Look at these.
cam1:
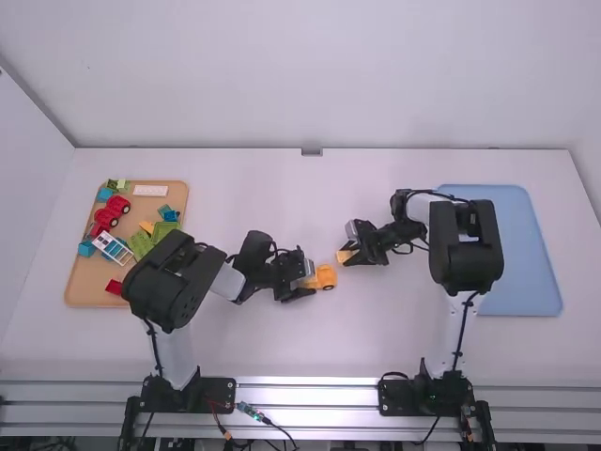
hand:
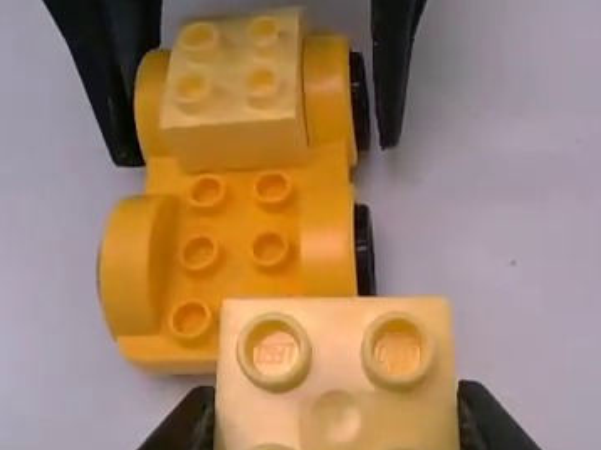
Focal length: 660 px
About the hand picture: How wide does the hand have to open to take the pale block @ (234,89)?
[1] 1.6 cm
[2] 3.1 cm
[2]
